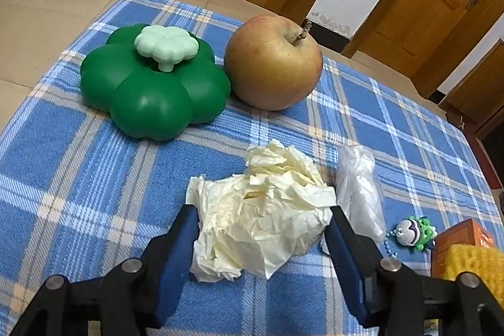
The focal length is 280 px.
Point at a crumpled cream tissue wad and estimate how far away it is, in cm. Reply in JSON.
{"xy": [262, 209], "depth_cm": 10.4}
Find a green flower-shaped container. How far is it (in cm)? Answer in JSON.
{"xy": [152, 87], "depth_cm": 13.9}
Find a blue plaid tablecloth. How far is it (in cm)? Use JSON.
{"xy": [63, 184], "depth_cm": 11.0}
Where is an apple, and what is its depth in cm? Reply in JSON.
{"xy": [273, 62], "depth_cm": 16.9}
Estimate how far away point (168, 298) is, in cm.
6.9
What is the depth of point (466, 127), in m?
2.283
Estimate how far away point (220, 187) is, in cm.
11.3
